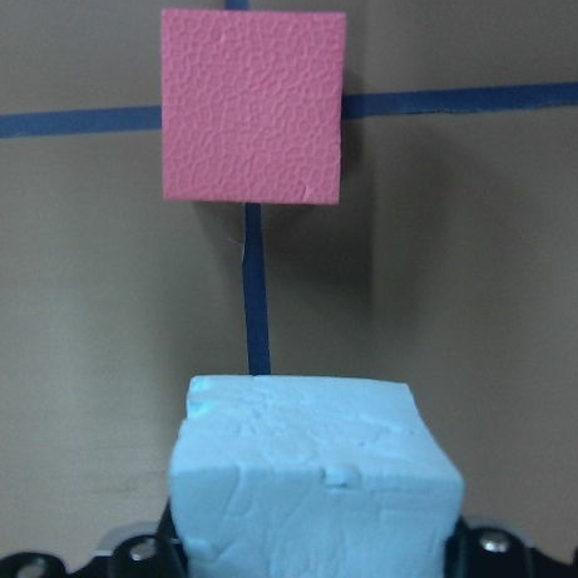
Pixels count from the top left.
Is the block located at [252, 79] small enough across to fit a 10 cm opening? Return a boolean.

true

